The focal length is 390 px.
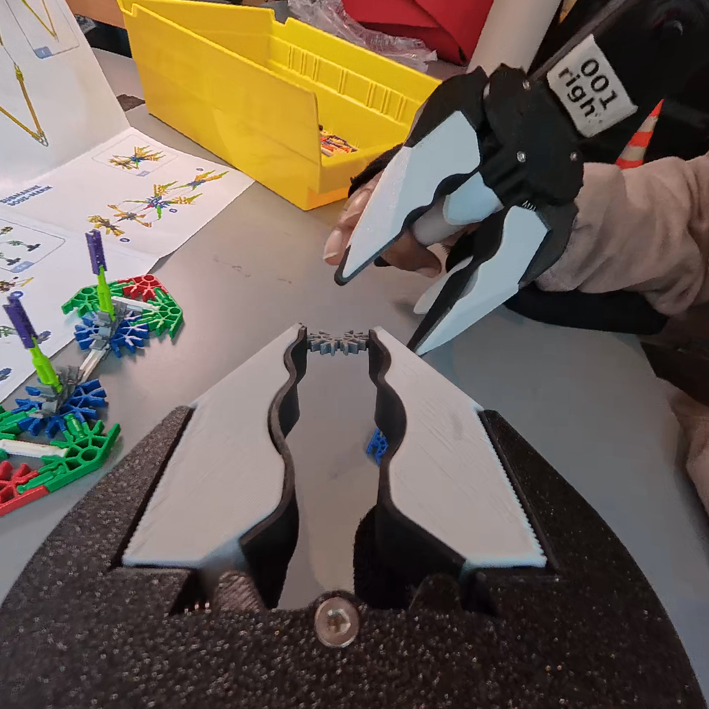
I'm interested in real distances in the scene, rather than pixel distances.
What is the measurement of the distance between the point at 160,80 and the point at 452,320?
45.8 centimetres

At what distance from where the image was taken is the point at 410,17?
2.525ft

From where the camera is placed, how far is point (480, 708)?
43 mm

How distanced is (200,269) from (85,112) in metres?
0.223

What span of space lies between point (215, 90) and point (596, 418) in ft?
1.431

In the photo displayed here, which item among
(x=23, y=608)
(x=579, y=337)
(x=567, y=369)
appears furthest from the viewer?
(x=579, y=337)

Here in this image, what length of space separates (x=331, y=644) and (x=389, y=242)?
0.135 m

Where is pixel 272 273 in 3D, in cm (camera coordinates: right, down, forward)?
(-6.6, -6.4, 31.5)

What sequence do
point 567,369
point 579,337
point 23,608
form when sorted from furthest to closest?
point 579,337 > point 567,369 > point 23,608

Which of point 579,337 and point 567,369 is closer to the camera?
point 567,369

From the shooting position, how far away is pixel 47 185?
32.7 cm

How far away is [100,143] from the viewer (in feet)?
1.274

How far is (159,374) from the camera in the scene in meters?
0.223

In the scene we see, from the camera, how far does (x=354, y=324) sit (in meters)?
0.294

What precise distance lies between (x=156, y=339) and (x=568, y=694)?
0.821 ft

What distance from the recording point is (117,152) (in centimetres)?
39.2

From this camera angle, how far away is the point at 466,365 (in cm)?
28.9

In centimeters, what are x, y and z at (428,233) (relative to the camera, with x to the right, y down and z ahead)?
(4.3, -7.0, 23.6)

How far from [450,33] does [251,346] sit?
2.737 ft

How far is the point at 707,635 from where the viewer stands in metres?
0.189

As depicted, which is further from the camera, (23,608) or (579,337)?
(579,337)

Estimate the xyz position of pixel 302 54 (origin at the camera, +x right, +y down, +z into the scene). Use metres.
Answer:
(-0.070, -0.389, 0.531)
